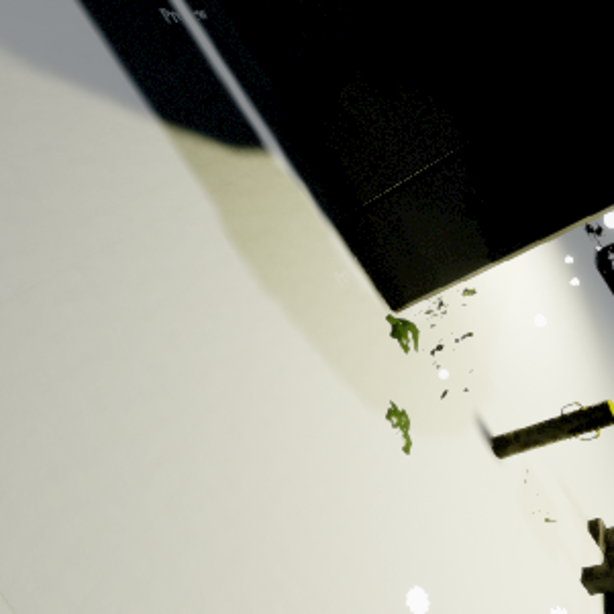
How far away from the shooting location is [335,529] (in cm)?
422

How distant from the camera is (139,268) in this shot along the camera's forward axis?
3784 millimetres

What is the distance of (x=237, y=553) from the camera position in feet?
11.7

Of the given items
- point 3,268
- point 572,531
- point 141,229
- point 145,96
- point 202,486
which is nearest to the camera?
point 3,268

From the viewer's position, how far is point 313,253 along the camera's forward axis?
5.30 metres

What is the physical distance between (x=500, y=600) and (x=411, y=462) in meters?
1.34

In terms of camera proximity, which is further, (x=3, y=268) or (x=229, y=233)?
(x=229, y=233)

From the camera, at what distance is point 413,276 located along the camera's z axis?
5.71 metres

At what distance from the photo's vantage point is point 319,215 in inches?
223

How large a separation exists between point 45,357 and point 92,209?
3.18ft

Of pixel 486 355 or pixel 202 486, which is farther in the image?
pixel 486 355

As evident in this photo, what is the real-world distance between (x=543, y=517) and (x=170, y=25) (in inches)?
225

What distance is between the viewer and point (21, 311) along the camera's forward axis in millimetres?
3124

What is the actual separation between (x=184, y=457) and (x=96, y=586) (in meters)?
0.77

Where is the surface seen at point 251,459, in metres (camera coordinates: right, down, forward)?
(-0.32, 0.87, 3.89)

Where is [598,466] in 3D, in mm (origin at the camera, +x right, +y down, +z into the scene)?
(3910, 2095, 8993)

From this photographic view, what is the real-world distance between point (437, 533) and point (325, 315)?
5.98 ft

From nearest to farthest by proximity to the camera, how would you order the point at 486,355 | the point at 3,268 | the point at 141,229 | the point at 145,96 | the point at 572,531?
1. the point at 3,268
2. the point at 141,229
3. the point at 145,96
4. the point at 572,531
5. the point at 486,355

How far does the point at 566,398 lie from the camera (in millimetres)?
9127

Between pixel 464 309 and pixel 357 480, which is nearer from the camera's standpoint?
pixel 357 480

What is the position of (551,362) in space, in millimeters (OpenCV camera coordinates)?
(3454, 745, 9323)

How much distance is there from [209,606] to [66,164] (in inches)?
96.3

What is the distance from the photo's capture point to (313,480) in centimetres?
423
